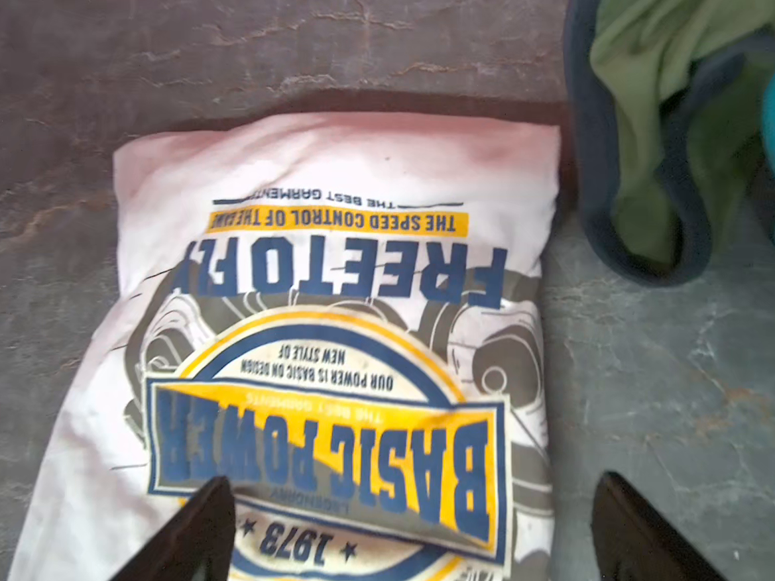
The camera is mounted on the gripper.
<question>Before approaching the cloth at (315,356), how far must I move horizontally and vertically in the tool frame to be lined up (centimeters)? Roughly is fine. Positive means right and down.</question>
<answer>(-4, 5)</answer>
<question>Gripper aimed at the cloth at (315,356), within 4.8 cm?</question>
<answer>No</answer>
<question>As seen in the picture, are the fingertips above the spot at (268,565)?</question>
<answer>Yes</answer>
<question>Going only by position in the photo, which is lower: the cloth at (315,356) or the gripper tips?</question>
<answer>The gripper tips</answer>
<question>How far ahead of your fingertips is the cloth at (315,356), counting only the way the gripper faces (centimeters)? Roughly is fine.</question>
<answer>11</answer>
